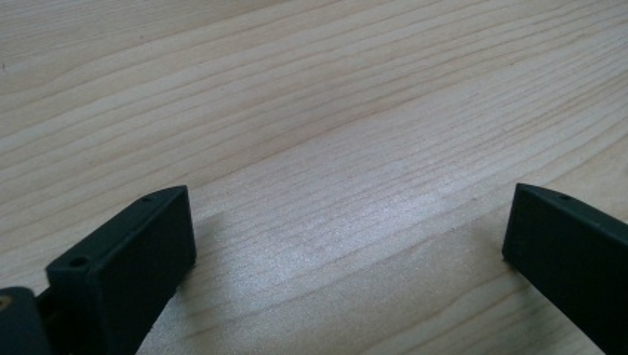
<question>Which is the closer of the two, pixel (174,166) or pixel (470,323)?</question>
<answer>Depth-wise, of pixel (174,166) and pixel (470,323), the nearer is pixel (470,323).</answer>
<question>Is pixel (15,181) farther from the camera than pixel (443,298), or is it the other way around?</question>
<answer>In terms of distance to the camera, between pixel (15,181) and pixel (443,298) the larger belongs to pixel (15,181).</answer>
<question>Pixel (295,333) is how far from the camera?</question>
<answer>The camera's distance to pixel (295,333) comes out to 11.1cm.</answer>
